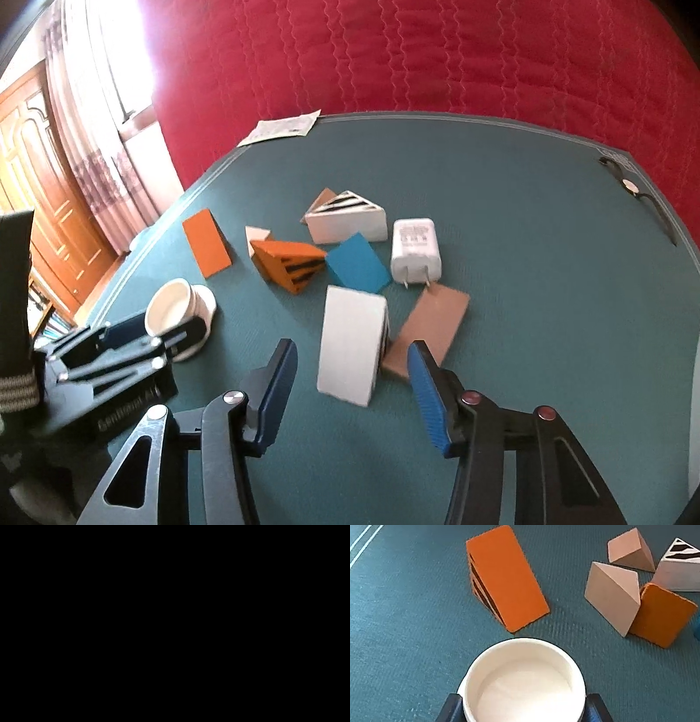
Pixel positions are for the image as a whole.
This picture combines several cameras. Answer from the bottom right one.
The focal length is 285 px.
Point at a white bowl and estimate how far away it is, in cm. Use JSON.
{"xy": [525, 694], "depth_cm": 12.1}
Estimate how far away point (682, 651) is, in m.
0.160
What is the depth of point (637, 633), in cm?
16.2
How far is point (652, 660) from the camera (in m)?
0.156
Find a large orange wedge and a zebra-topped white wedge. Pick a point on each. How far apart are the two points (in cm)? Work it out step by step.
Large orange wedge: at (506, 583), depth ≈ 16.0 cm
Zebra-topped white wedge: at (685, 567), depth ≈ 17.4 cm
Difference across the image ≈ 12.4 cm
Depth difference = 17.4 − 16.0 = 1.4 cm
Straight-line distance = √(difference across the image² + depth difference²) = √(12.4² + 1.4²) = 12.5 cm
